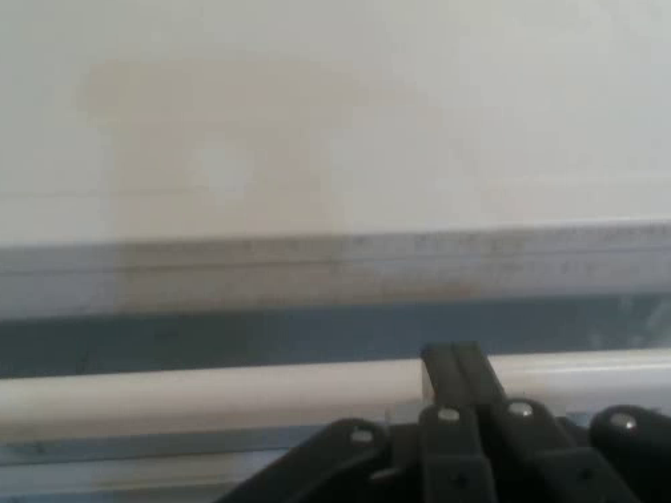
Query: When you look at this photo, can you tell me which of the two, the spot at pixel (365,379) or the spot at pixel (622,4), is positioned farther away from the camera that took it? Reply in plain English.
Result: It would be the spot at pixel (622,4).
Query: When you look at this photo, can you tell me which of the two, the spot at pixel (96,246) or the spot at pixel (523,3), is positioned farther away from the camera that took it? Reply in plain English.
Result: It would be the spot at pixel (523,3).
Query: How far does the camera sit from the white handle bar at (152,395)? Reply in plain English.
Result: The depth is 25.8 centimetres.
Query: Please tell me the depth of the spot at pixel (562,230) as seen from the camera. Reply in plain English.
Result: 28.5 centimetres from the camera.
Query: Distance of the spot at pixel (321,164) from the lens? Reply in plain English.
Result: I'd say 28.9 centimetres.
